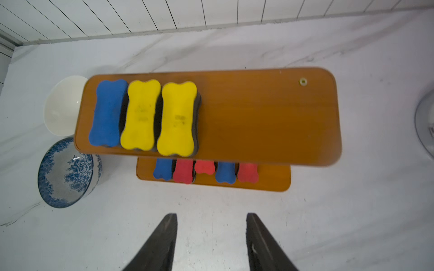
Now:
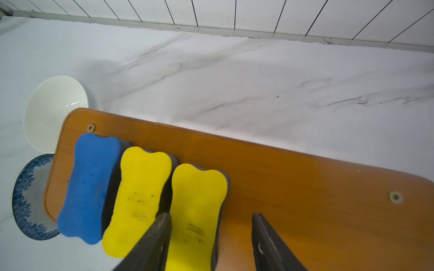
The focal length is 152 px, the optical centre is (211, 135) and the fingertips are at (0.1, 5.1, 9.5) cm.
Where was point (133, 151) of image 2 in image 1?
[135, 83]
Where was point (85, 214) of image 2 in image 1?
[107, 127]
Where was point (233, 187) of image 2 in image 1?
[203, 100]
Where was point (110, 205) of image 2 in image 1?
[123, 118]
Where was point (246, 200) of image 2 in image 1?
[213, 106]
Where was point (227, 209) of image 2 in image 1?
[202, 115]
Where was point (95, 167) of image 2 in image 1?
[111, 98]
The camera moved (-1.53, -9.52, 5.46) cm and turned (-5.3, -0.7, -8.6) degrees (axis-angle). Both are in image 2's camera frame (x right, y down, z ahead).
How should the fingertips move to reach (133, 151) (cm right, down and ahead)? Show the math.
In image 1: (135, 83)
Lens distortion: small
With the camera's turn undone = (135, 83) rotated by (5.3, 0.7, 8.6) degrees = (144, 56)
Parallax in y = 56 − 151 = -95 px
Pixels from centre = 56 − 135 = -79 px
Depth = (focal length × move down − pixels from centre × move ahead) ÷ parallax = (152 × (-9.52) − (-79) × 5.46) ÷ (-95) = (-1447.04 − (-431.34)) ÷ (-95) = -1015.7 ÷ (-95) = 10.7 cm
Right of the camera = (x − centre x) × depth ÷ focal length = (133 − 211) × 10.7 ÷ 152 = -5.5 cm
Down from the camera = (y − centre y) × depth ÷ focal length = (151 − 135) × 10.7 ÷ 152 = 1.1 cm
From the fingertips = (right, down, depth) − fingertips = (-5.5, 1.1, 10.7) − (0.1, 5.1, 9.5) = (-5.6, -4.0, 1.2) cm
Would closing now pinch that exact spot? no
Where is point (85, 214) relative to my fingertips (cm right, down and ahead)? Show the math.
In image 1: (107, 127)
Lens distortion: small
With the camera's turn undone = (107, 127) rotated by (5.3, 0.7, 8.6) degrees = (112, 97)
Parallax in y = 97 − 214 = -117 px
Pixels from centre = 97 − 135 = -38 px
Depth = (focal length × move down − pixels from centre × move ahead) ÷ parallax = (152 × (-9.52) − (-38) × 5.46) ÷ (-117) = (-1447.04 − (-207.48)) ÷ (-117) = -1239.56 ÷ (-117) = 10.6 cm
Right of the camera ≈ -8.8 cm
Down from the camera ≈ 5.2 cm
From the fingertips = (right, down, depth) − fingertips = (-8.8, 5.2, 10.6) − (0.1, 5.1, 9.5) = (-8.9, 0.1, 1.1) cm
Would closing now pinch that exact spot? no
